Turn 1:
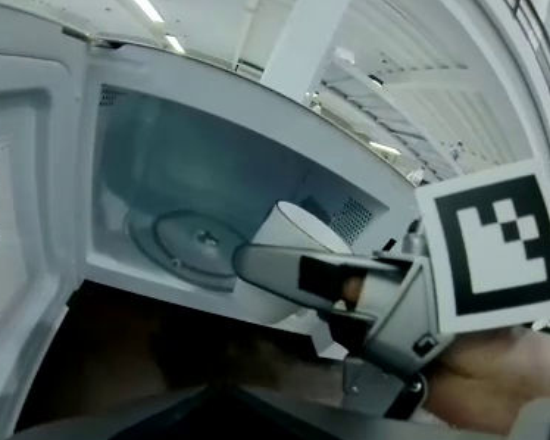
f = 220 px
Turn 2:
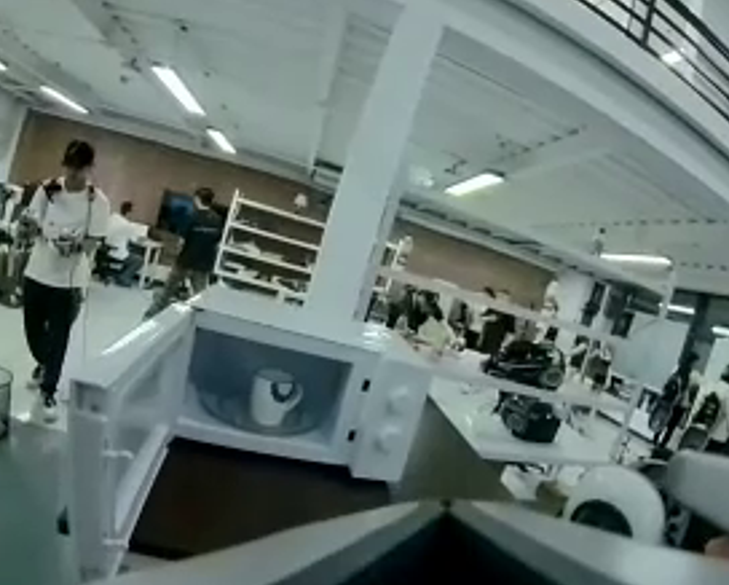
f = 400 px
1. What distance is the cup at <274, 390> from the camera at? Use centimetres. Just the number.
69.6
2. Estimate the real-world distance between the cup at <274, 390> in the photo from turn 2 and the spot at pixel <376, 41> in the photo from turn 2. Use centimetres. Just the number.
251.3
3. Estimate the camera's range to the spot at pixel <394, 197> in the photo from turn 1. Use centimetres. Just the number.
21.5
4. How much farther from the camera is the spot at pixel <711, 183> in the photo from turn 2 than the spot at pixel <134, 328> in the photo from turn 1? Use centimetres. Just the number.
180.1
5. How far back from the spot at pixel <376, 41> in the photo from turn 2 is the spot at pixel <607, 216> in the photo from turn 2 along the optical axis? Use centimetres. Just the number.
167.4
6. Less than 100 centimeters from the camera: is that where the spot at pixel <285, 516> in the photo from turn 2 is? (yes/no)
Yes
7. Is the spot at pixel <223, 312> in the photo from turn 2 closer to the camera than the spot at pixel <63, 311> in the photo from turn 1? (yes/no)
No
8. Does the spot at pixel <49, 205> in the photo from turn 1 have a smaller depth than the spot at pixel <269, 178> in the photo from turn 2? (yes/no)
Yes
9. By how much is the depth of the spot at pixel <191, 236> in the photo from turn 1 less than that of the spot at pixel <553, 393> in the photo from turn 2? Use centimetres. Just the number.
171.6
